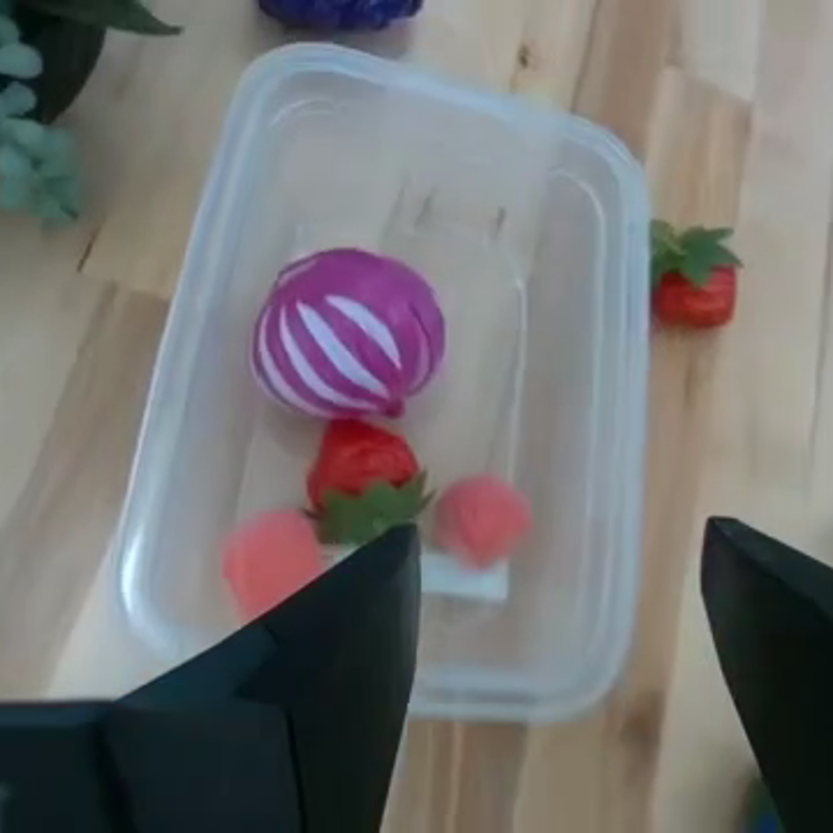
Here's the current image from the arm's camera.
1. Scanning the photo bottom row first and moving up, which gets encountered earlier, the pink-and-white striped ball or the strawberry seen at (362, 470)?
the strawberry
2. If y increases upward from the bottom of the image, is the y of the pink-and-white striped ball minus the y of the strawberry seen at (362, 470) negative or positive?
positive
